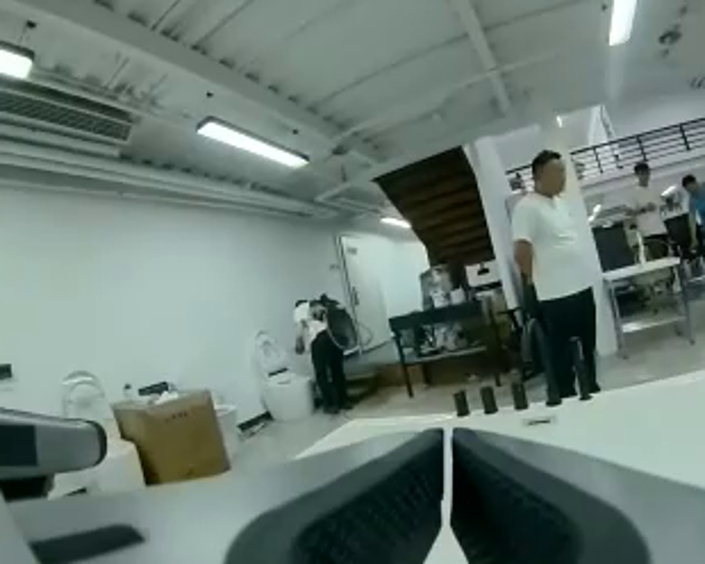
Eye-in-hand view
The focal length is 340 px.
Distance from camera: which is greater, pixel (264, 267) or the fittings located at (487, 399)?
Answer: Farther: pixel (264, 267)
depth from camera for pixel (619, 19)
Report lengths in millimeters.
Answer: Looks like 1502 mm.
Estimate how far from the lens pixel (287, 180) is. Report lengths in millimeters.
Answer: It's roughly 4793 mm from the lens.
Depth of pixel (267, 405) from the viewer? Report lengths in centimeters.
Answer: Roughly 411.2 cm from the viewpoint.
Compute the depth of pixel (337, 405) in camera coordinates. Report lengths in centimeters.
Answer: Roughly 383.1 cm.
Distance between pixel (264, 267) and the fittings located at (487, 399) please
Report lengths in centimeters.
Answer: Around 403.8 cm.
